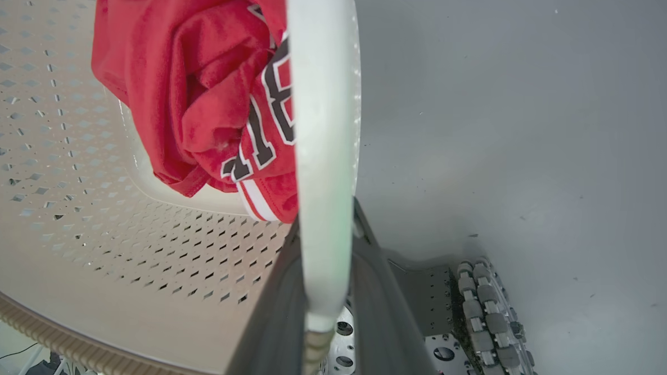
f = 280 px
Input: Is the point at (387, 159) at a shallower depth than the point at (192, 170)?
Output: No.
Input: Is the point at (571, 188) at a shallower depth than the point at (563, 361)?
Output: Yes.
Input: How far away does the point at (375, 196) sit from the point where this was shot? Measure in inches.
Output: 19.3 inches.
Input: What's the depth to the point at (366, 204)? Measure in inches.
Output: 19.8 inches.
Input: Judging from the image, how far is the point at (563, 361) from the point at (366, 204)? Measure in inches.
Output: 18.9 inches.
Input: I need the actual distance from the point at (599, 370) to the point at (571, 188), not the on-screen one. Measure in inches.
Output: 15.2 inches.
